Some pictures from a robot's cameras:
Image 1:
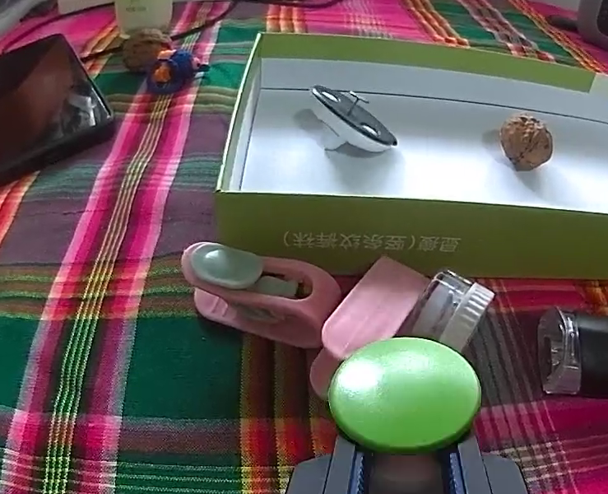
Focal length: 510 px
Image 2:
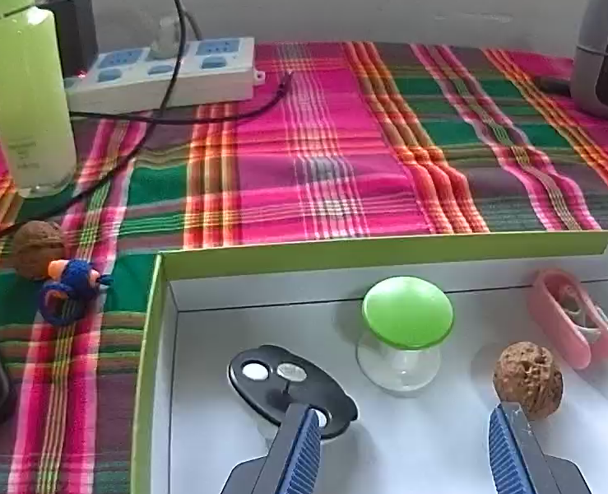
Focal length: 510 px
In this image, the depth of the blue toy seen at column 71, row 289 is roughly 21 cm.
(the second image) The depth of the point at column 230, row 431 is 18 cm.
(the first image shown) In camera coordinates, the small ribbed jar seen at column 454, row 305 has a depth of 14 cm.
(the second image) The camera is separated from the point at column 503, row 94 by 39 cm.
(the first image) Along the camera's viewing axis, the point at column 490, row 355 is 16 cm out.
